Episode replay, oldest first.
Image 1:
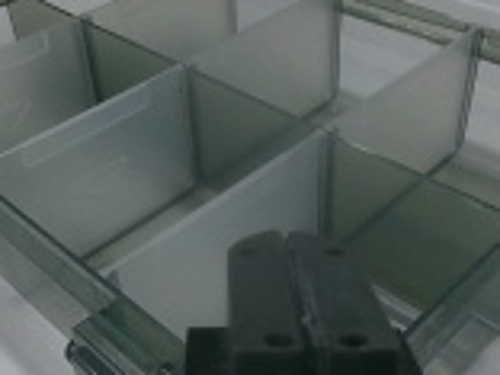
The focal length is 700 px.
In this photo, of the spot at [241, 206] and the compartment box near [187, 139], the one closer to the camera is the spot at [241, 206].
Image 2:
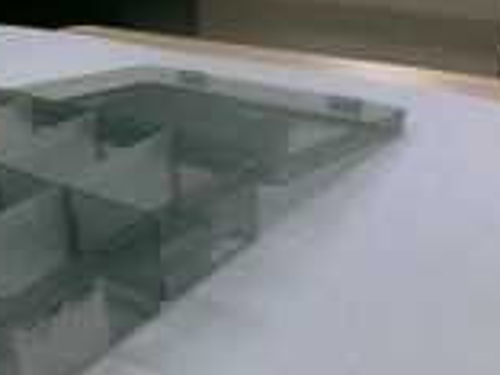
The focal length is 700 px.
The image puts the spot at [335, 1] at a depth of 164.8 cm.
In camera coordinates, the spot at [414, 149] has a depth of 37.6 cm.
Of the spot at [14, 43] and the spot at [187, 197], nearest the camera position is the spot at [187, 197].
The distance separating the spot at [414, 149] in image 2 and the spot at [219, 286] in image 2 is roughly 15.6 cm.
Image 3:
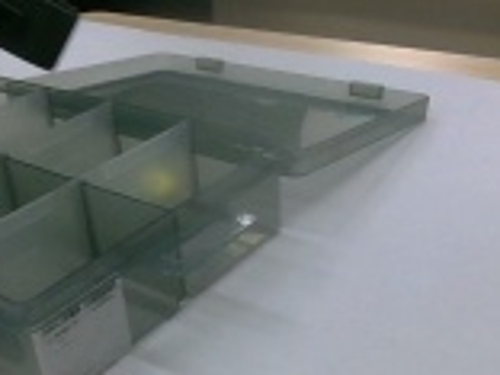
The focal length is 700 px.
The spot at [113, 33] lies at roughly 59.4 cm from the camera.
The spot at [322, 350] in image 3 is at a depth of 22.7 cm.
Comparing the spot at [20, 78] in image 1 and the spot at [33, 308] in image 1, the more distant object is the spot at [20, 78] in image 1.
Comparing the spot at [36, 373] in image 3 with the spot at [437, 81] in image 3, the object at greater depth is the spot at [437, 81] in image 3.
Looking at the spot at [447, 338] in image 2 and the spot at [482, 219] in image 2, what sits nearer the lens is the spot at [447, 338] in image 2.
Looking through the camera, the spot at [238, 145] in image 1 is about 18.7 cm away.
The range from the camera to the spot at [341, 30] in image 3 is 168.8 cm.
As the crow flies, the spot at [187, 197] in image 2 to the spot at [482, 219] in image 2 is 13.8 cm.
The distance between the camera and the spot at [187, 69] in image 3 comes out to 48.0 cm.
